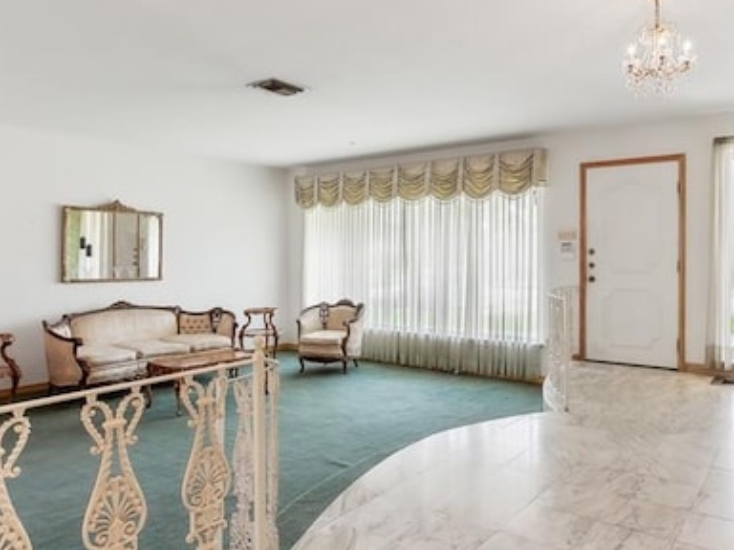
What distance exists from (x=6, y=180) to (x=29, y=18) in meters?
3.23

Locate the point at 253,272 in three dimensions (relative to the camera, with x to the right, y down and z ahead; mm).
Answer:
(-1603, -51, 8569)

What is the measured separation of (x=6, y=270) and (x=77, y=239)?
728 millimetres

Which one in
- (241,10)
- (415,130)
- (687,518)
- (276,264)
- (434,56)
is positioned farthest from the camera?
(276,264)

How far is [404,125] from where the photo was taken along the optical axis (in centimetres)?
585

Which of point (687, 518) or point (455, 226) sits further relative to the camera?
point (455, 226)

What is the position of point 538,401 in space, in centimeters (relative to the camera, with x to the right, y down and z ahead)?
(161, 118, 523)

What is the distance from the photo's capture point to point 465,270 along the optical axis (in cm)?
691

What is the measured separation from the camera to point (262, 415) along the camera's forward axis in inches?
89.2

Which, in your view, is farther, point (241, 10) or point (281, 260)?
point (281, 260)

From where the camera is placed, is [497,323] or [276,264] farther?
[276,264]

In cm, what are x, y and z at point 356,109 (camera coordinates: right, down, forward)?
(-8, -152, 528)

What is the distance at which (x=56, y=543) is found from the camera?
302 cm

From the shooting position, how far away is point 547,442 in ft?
12.7

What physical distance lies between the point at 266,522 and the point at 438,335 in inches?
197

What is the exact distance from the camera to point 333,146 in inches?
276

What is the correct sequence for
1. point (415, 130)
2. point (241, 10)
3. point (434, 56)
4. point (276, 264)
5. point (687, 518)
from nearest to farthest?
point (687, 518)
point (241, 10)
point (434, 56)
point (415, 130)
point (276, 264)

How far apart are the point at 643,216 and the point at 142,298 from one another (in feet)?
19.2

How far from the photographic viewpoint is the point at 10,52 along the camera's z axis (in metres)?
4.04

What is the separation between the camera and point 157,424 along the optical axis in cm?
503

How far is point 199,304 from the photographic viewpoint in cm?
792

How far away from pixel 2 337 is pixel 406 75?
4.45m

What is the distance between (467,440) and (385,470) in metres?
0.78
